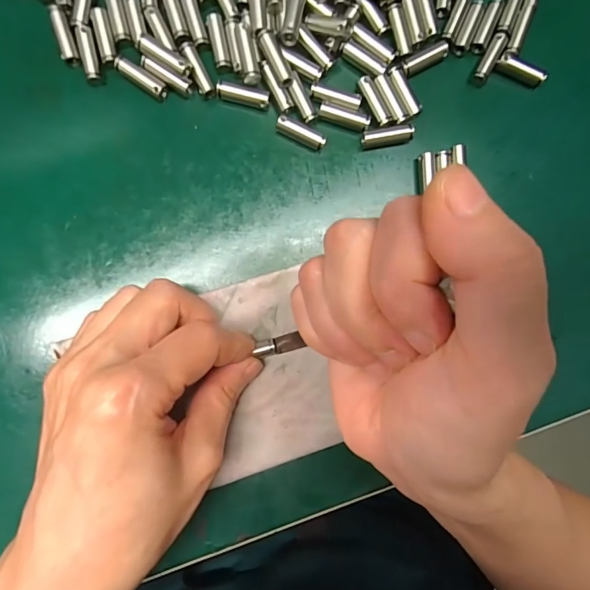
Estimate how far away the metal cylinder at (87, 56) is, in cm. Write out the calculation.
Opposite edges: (81, 24), (94, 80)
Real size ≈ 2.6 cm
Size in pixels = sqrt((94 - 81)^2 + (80 - 24)^2) = 57 px
Focal length ≈ 400 px
Distance from the camera = focal length * real size / size in pixels = 400 * 2.6 / 57 = 18.2 cm
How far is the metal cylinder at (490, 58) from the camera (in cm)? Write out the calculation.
Opposite edges: (504, 32), (476, 84)
Real size ≈ 2.9 cm
Size in pixels = sqrt((504 - 476)^2 + (84 - 32)^2) = 59 px
Distance from the camera = focal length * real size / size in pixels = 400 * 2.9 / 59 = 19.7 cm
